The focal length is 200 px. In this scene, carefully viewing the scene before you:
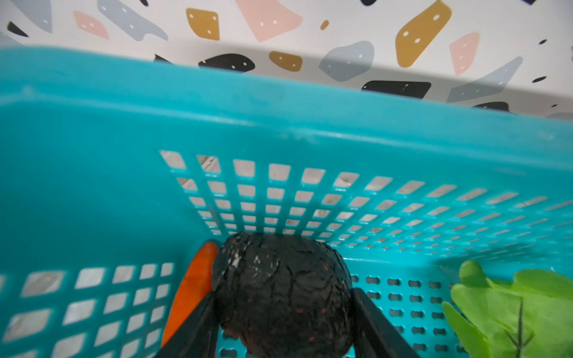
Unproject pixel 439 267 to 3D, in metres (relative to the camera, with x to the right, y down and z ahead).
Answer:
(0.110, 0.052, 0.141)

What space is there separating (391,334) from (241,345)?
9.0 cm

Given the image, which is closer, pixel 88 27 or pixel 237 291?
pixel 237 291

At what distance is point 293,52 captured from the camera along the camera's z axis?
153 millimetres

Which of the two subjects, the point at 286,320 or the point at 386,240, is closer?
the point at 286,320

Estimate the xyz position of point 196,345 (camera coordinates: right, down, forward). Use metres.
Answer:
(-0.030, 0.052, 0.071)

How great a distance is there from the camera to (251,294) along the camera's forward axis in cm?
8.1

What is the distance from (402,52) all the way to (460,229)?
0.402ft

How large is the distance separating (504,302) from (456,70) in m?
0.150

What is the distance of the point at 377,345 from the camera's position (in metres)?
0.068

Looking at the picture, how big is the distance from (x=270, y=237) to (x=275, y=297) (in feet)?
0.081

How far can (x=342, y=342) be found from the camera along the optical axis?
0.080m

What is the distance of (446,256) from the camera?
0.424ft

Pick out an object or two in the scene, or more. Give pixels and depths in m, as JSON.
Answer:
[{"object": "dark eggplant", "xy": [279, 272], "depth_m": 0.084}]

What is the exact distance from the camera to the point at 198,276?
11.4cm

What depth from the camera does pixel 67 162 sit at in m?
0.052

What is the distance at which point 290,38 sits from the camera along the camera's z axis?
0.144 meters
